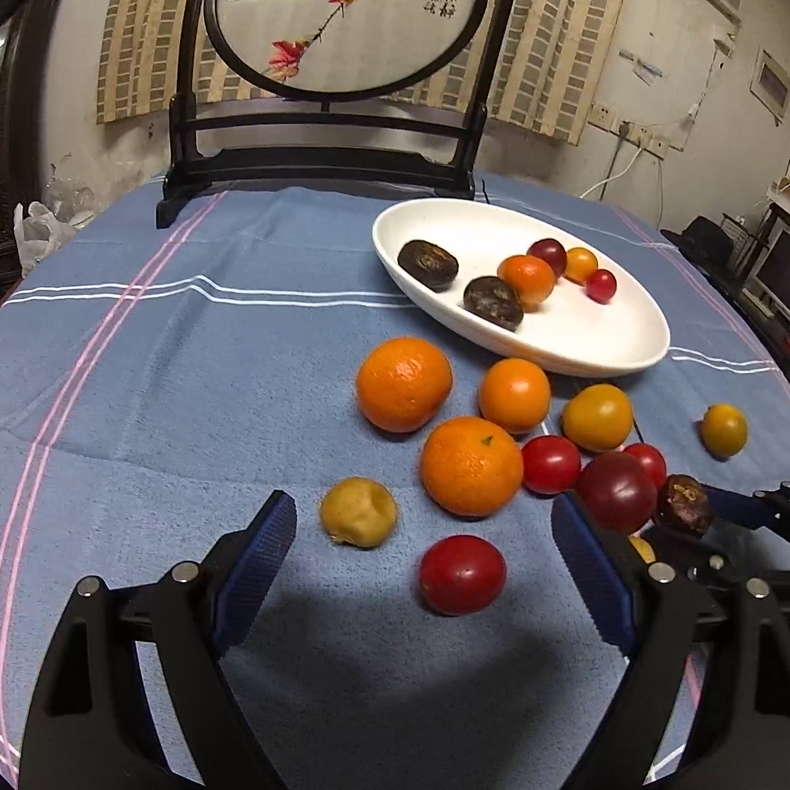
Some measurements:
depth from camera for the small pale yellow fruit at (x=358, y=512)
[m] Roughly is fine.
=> Depth: 0.13 meters.
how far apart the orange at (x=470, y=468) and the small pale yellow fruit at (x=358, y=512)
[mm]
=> I get 45 millimeters.
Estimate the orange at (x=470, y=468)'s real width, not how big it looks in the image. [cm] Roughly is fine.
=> Approximately 4 centimeters.
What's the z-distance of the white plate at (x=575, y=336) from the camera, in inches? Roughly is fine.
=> Roughly 10 inches from the viewpoint.
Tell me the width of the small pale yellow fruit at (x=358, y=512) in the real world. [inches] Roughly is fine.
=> 1 inch wide.
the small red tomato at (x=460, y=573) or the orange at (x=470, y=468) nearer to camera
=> The small red tomato is closest.
